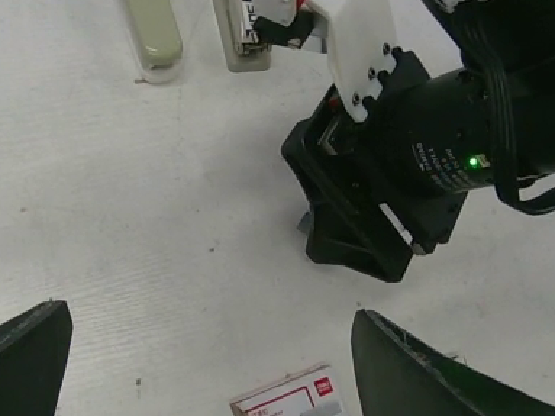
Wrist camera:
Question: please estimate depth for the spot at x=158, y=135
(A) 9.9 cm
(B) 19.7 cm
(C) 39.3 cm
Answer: C

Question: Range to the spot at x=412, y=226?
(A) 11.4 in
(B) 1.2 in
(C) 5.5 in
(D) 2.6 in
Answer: A

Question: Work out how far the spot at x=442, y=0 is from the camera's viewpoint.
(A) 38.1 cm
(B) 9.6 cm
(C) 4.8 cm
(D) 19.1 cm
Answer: D

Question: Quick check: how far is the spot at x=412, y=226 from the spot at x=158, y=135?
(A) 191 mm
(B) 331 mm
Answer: A

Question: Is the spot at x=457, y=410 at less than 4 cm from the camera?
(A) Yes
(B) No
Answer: B

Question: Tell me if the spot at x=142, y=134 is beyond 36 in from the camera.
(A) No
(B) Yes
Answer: A

